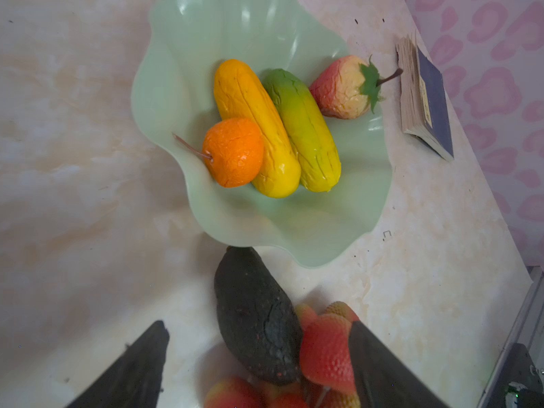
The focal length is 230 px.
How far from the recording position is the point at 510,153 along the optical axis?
1.662 ft

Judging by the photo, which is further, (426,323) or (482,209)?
(482,209)

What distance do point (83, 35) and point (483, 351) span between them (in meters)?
0.587

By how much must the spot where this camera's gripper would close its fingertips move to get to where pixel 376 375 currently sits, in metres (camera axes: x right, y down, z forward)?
(0.041, 0.001, -0.018)

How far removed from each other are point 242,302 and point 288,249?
43 mm

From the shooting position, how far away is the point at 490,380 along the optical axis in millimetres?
340

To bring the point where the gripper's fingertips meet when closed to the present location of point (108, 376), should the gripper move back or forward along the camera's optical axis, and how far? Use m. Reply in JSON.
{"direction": "back", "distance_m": 0.031}

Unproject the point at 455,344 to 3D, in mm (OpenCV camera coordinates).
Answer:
(242, 175, 321)

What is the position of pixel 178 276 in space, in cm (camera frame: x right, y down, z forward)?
(-7.2, 5.2, 17.1)

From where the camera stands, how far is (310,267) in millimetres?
161

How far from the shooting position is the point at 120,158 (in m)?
0.169

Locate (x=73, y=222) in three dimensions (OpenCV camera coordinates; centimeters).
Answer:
(-13.5, 1.2, 14.6)

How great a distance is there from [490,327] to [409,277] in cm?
19.0

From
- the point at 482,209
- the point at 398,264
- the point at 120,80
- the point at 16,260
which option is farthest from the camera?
the point at 482,209

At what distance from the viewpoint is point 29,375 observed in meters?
0.121

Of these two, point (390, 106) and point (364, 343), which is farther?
point (390, 106)

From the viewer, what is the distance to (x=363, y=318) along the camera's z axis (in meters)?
0.253

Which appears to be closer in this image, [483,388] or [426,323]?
[426,323]

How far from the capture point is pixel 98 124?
167mm

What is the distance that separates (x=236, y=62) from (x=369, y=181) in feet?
0.506

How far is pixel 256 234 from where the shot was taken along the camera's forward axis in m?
0.146

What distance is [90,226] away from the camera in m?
0.150

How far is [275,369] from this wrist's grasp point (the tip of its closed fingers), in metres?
0.065

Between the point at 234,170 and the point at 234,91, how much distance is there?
70 mm

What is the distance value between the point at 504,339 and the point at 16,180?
61.8cm

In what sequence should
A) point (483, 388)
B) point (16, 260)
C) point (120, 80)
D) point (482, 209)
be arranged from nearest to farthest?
1. point (16, 260)
2. point (120, 80)
3. point (483, 388)
4. point (482, 209)

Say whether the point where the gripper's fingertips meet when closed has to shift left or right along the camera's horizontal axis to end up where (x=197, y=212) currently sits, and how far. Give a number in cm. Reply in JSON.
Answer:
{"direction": "left", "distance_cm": 3.6}
